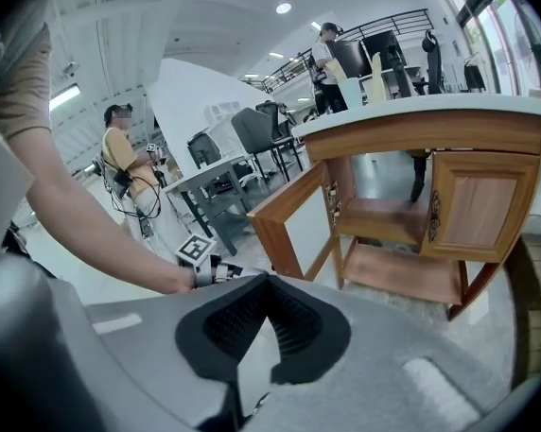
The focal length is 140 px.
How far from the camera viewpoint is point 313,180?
1.084 feet

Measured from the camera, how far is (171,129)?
6.498ft

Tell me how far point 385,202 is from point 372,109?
406mm

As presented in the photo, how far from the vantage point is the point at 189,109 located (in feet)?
7.537

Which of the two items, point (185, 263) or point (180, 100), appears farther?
point (180, 100)

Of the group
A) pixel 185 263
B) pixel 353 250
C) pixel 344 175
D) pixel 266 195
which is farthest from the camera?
pixel 266 195

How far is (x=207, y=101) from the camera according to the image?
2605 mm

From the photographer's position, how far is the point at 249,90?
3546mm

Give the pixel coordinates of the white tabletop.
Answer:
(438, 102)

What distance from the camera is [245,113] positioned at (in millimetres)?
1070

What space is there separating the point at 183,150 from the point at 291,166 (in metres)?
1.923

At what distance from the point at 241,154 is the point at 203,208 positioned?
0.851m

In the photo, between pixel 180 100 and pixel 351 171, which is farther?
pixel 180 100

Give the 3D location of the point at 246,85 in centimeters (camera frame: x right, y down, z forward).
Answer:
(-75.1, -408.6, 346.9)

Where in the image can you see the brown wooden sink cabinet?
(410, 223)

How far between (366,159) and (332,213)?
4.133 ft

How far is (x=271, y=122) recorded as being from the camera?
3.582ft

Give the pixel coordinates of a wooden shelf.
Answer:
(382, 217)

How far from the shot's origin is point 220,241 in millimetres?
1497

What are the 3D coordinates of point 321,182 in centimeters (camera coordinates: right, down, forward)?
(13.2, -8.5, 35.6)
